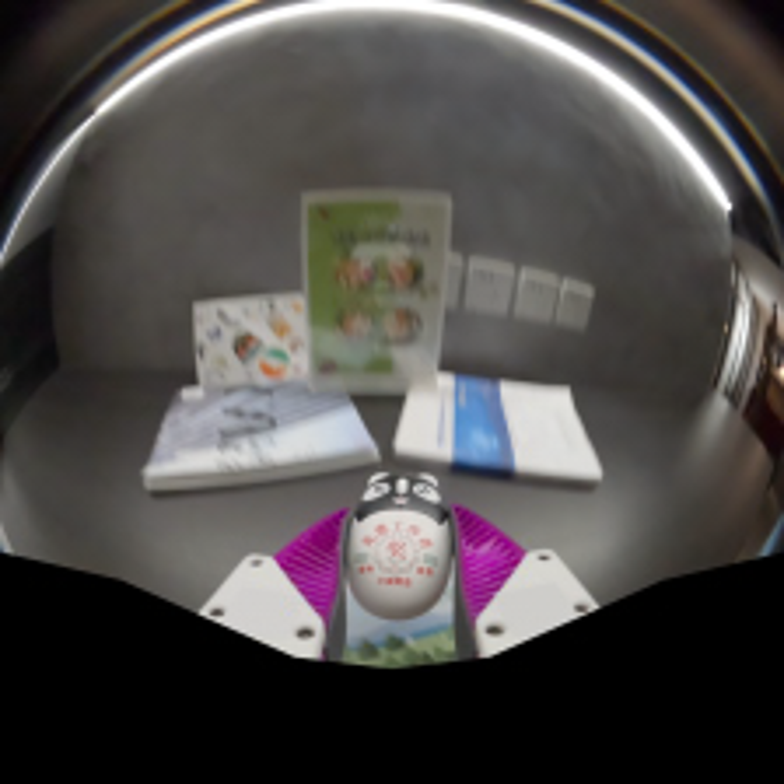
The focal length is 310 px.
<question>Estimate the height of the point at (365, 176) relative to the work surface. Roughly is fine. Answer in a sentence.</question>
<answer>Its height is 14 inches.</answer>
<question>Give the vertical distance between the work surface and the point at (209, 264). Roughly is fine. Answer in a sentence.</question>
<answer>It's 8 inches up.</answer>
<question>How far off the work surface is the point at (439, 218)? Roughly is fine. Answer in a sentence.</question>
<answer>Its height is 12 inches.</answer>
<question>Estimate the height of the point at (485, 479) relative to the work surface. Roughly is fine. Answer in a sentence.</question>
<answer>It's 0 inches up.</answer>
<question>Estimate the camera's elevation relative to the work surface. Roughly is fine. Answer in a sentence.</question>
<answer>It's 10 inches up.</answer>
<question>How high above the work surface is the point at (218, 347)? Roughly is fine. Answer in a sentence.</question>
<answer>Its height is 3 inches.</answer>
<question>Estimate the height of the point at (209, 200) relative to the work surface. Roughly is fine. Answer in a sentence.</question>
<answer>It's 13 inches up.</answer>
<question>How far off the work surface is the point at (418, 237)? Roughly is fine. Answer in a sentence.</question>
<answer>It's 10 inches up.</answer>
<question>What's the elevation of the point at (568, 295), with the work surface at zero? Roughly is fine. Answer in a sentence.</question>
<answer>It's 8 inches up.</answer>
